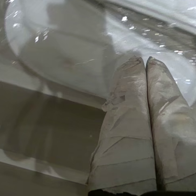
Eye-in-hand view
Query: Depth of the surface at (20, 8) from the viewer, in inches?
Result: 12.1
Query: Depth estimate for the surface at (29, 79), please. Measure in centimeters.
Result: 39.0
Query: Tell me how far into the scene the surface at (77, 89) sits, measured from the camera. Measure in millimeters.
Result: 339
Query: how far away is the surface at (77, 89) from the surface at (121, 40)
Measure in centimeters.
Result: 8.5
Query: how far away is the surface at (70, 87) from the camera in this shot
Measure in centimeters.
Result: 33.9
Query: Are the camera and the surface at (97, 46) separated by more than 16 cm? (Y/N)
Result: Y.
